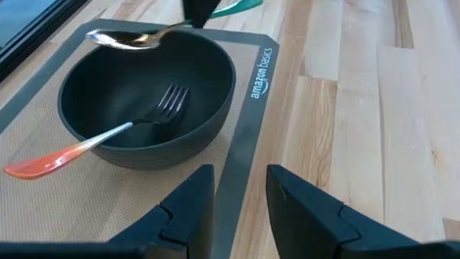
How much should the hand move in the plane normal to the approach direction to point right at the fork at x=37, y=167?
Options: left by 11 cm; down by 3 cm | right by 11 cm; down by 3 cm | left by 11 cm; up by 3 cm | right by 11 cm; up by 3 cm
left by 11 cm; down by 3 cm
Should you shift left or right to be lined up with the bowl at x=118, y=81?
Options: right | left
left
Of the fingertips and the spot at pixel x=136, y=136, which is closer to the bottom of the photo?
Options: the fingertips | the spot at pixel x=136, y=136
the fingertips
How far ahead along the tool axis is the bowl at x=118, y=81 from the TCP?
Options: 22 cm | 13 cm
22 cm
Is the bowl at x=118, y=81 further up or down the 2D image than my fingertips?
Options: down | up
up
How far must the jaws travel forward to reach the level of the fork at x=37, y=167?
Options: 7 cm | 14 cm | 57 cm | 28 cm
7 cm
